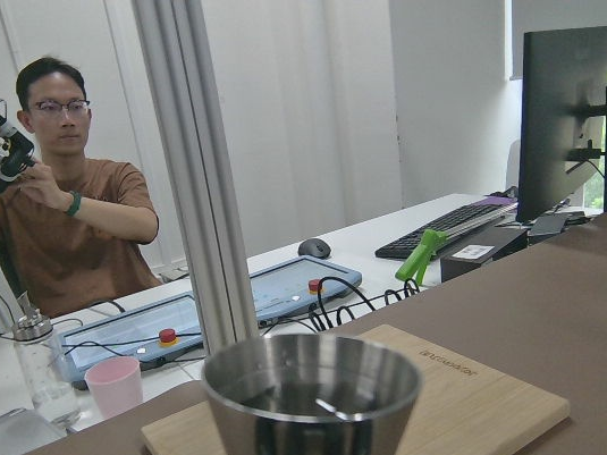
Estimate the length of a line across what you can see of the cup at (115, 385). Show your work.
Physical size ~ 6.9 cm
Edges: (92, 395), (140, 375)
Apparent size = sqrt((140 - 92)**2 + (395 - 375)**2) = 52 px
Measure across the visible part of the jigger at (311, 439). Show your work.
Physical size ~ 4.9 cm
Edges: (222, 439), (399, 439)
Apparent size = 399 - 222 = 177 px
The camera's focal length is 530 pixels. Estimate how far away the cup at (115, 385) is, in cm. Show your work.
Distance = focal length * physical size / apparent size = 530 * 6.9 / 52 = 70.3 cm
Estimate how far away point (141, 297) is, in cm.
124.4
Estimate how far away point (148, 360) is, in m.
0.884
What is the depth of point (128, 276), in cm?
155.1
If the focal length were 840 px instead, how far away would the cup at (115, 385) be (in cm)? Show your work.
Distance = focal length * physical size / apparent size = 840 * 6.9 / 52 = 111.5 cm
